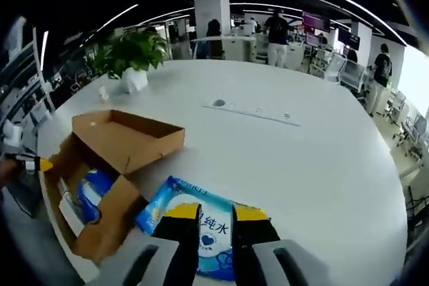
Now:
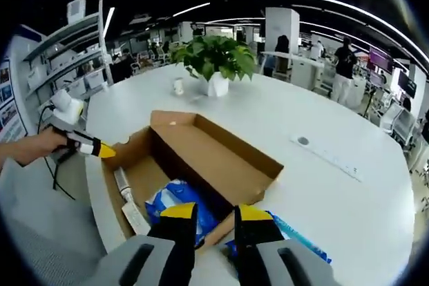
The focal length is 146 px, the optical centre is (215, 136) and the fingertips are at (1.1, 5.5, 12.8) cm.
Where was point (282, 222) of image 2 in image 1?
[185, 184]
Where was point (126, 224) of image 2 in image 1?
[66, 225]
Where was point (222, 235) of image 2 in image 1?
[129, 206]
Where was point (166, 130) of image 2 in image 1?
[86, 131]
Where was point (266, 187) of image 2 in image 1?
[163, 152]
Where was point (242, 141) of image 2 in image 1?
[147, 119]
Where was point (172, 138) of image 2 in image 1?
[89, 136]
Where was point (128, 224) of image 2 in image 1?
[66, 223]
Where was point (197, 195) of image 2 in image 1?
[107, 177]
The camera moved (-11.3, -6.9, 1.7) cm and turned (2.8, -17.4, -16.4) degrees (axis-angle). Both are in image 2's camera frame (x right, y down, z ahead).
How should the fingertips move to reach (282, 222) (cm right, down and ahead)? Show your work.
In image 1: (185, 184)
Lens distortion: too large to triangulate
Depth by eye ≈ 19.7 cm
Right of the camera ≈ 11.2 cm
Down from the camera ≈ 14.5 cm
Offset = (right, down, depth) − fingertips = (11.2, 14.5, 19.7) − (1.1, 5.5, 12.8) = (10.1, 9.0, 6.9) cm
Would closing now pinch that exact spot? no
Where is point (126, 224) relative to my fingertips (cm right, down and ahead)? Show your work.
In image 1: (66, 225)
Lens distortion: too large to triangulate
Depth by eye ≈ 17.2 cm
Right of the camera ≈ -14.4 cm
Down from the camera ≈ 14.4 cm
Offset = (right, down, depth) − fingertips = (-14.4, 14.4, 17.2) − (1.1, 5.5, 12.8) = (-15.5, 8.9, 4.4) cm
Would closing now pinch that exact spot? no
